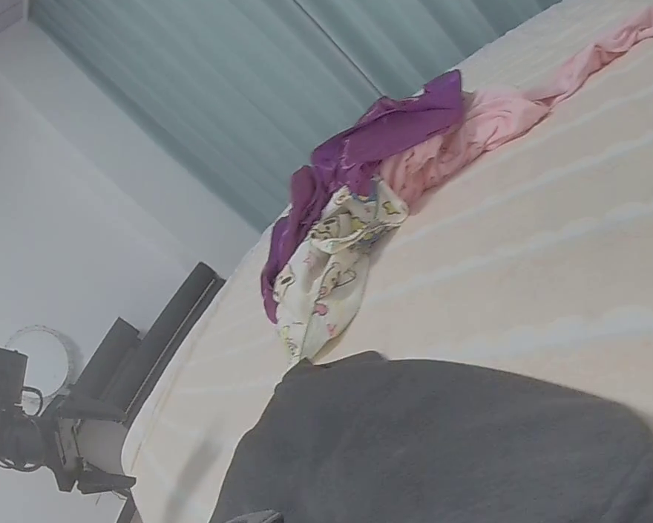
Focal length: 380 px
The spot at pixel column 482, row 268: more than 10 cm from the lens or not? Yes.
Camera-to-spot at pixel column 645, row 393 range? No need to be exact. Maybe 10 cm.
The spot at pixel column 195, row 135 — depth? No need to be exact. It's 263 cm away.
Which one is less deep in the scene, the spot at pixel column 384, row 168 or the spot at pixel column 524, row 120? It's the spot at pixel column 524, row 120.
